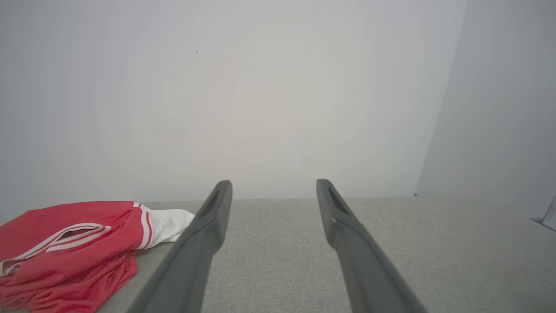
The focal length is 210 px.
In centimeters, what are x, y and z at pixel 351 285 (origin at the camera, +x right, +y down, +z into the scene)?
(2.3, 3.7, 6.6)

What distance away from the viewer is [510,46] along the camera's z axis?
52.2cm

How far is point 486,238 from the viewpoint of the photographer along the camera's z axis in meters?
0.403

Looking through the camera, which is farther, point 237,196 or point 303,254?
point 237,196

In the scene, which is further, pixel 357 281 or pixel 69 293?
pixel 69 293

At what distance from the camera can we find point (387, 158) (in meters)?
0.740

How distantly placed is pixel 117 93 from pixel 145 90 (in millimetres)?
71

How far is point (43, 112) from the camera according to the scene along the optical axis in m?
0.527

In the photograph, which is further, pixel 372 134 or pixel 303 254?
pixel 372 134

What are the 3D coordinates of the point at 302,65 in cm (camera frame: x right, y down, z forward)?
(6.7, -28.4, 59.5)

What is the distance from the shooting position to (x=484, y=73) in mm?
590

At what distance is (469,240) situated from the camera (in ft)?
1.284

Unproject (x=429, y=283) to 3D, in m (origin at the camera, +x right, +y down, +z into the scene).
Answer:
(0.215, 0.167, 0.295)

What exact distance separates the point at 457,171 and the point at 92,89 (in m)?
1.100

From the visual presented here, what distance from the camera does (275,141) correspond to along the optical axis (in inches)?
25.67

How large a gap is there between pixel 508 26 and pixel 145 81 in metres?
0.968

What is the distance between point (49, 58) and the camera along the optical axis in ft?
1.607

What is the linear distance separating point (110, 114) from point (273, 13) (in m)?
0.510

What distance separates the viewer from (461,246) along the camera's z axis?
374 millimetres

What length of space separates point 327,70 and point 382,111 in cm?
22.7

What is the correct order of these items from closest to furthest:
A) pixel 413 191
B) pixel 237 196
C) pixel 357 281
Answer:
pixel 357 281
pixel 237 196
pixel 413 191

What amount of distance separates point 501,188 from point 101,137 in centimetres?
111.0

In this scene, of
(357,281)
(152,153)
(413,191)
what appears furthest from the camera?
(413,191)
